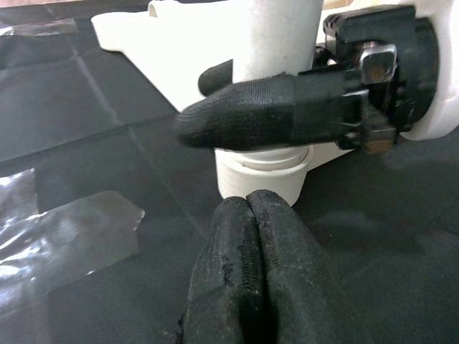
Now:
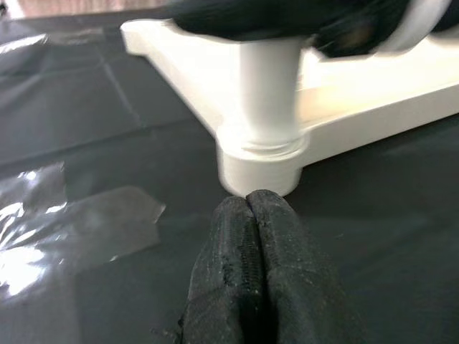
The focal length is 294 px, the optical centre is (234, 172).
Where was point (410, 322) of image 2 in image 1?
[404, 325]
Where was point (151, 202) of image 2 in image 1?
[130, 208]
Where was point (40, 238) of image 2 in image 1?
[8, 253]
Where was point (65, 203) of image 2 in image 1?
[36, 212]
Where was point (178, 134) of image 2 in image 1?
[158, 132]
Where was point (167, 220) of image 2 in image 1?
[148, 227]
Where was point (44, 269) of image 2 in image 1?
[13, 289]
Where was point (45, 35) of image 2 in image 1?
[12, 27]
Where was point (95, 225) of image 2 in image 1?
[69, 236]
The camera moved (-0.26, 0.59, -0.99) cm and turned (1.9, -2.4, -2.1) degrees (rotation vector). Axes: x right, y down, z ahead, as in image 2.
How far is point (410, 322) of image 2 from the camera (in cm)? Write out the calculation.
In image 1: (404, 325)
Lens distortion: small
With the camera's turn undone = (404, 325) rotated by (-1.9, 2.4, 2.1) degrees = (418, 348)
Parallax in y = 348 - 322 = 26 px
Pixels from centre = 348 - 172 = 176 px
Depth = (focal length × move down - pixels from centre × move ahead) / parallax = (294 × 0.59 - 176 × (-0.99)) / 26 = (173.46 - (-174.24)) / 26 = 347.7 / 26 = 13.4 cm
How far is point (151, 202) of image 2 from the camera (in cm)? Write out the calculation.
In image 1: (130, 208)
Lens distortion: small
With the camera's turn undone = (130, 208) rotated by (-1.9, 2.4, 2.1) degrees = (142, 214)
Parallax in y = 214 - 202 = 12 px
Pixels from centre = 214 - 172 = 42 px
Depth = (focal length × move down - pixels from centre × move ahead) / parallax = (294 × 0.59 - 42 × (-0.99)) / 12 = (173.46 - (-41.58)) / 12 = 215.04 / 12 = 17.9 cm
